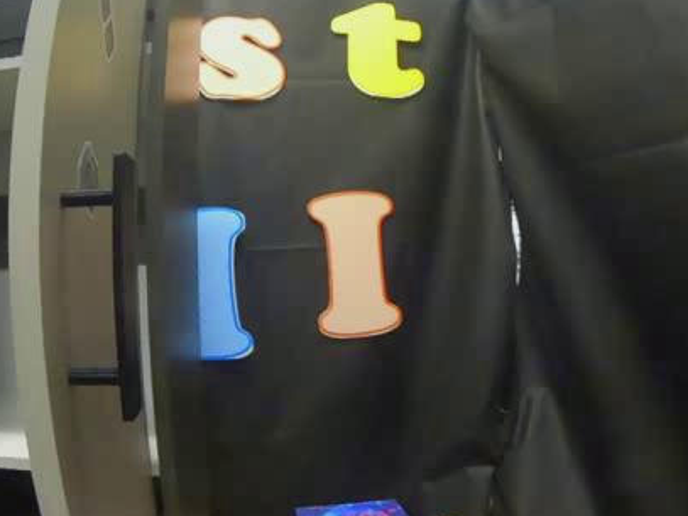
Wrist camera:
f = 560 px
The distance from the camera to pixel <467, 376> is 1.094 m.
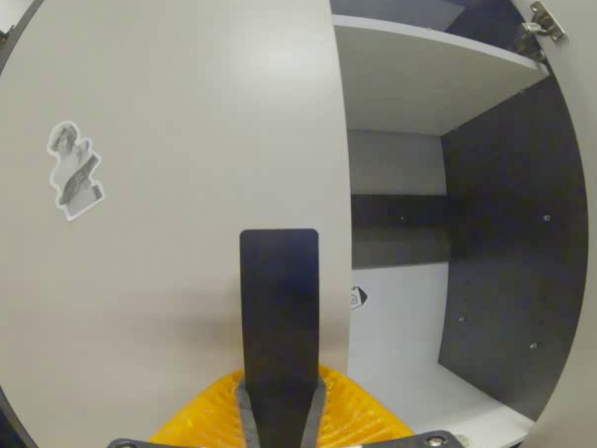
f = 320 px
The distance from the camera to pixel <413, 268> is 0.216 m.
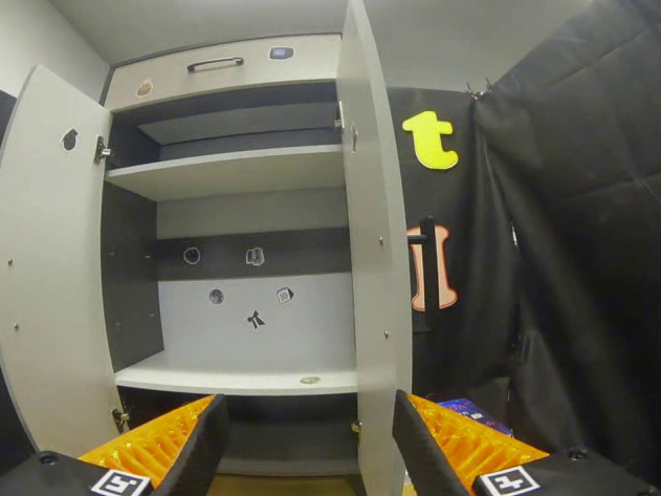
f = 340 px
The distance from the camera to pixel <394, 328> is 0.287 m.
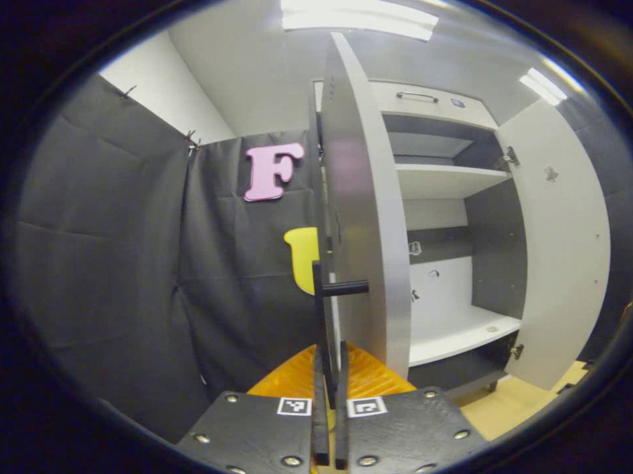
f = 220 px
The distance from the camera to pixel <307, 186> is 0.361 m.
